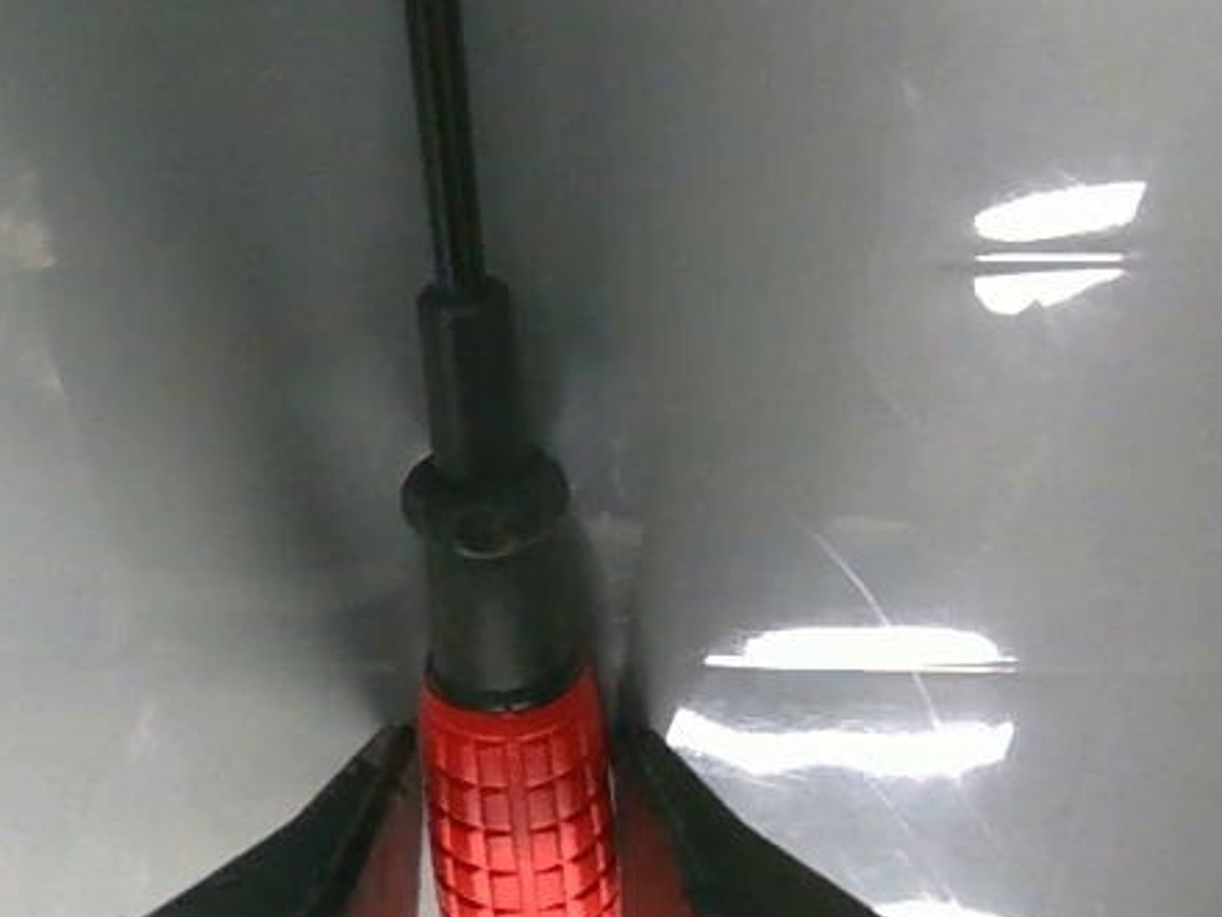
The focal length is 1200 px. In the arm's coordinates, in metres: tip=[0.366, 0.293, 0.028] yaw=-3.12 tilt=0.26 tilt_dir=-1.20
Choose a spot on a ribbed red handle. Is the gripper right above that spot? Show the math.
Ribbed red handle: pixel (520, 865)
Where the gripper would land: (514, 752)
Gap right in the image ≈ 0.002 m
Gap up in the image ≈ -0.005 m
Image right, in the arm's axes = (cos(yaw), sin(yaw)) = (cos(-3.12), sin(-3.12)) = (-1.000, -0.022)
Image up, in the arm's axes = (-sin(yaw), cos(yaw)) = (0.022, -1.000)
Move = gap right × image right + gap up × image up = 0.002 × (-1.000, -0.022) + (-0.005) × (0.022, -1.000) = (-0.002, 0.005) m
New position = tip + move = (0.366, 0.293) + (-0.002, 0.005) = (0.364, 0.298) m
Distance to move = √((-0.002)² + 0.005²) = 0.005 m
Lined up (within 0.02 m)? 0.005 < 0.02, so yes
